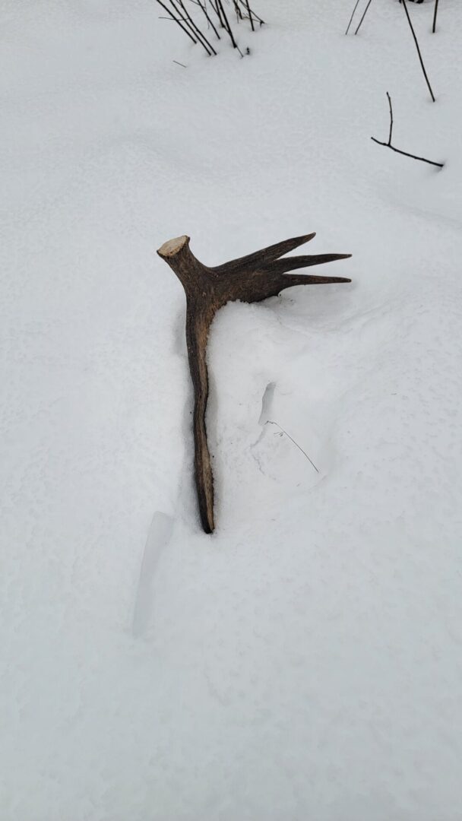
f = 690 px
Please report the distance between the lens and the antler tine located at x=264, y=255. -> Roughly 4.9 feet.
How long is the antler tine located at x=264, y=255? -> Roughly 0.8 feet.
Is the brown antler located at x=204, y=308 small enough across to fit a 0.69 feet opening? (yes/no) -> No.
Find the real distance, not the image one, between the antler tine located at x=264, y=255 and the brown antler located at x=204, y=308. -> Roughly 0.6 feet.
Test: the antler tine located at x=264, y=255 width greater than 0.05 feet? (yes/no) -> Yes.
